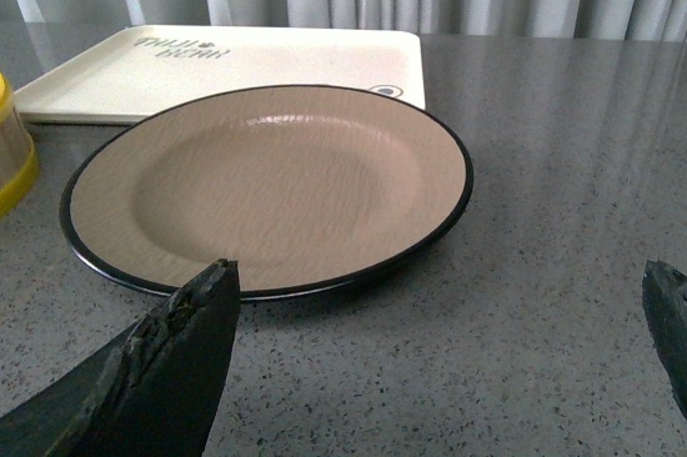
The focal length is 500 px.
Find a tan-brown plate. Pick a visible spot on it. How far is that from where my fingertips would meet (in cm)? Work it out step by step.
Where the fingertips would meet: pixel (429, 275), depth ≈ 10.0 cm
Tan-brown plate: pixel (312, 185), depth ≈ 32.1 cm
Forward = object depth − fingertip depth = 32.1 − 10.0 = 22.1 cm
Right of the fingertips ≈ -5.8 cm
Down from the fingertips ≈ -0.8 cm
Distance = √(forward² + right² + down²) = √(22.1² + (-5.8)² + (-0.8)²) = 22.9 cm
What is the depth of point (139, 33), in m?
0.665
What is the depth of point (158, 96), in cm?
49.4
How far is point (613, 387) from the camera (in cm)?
21.9
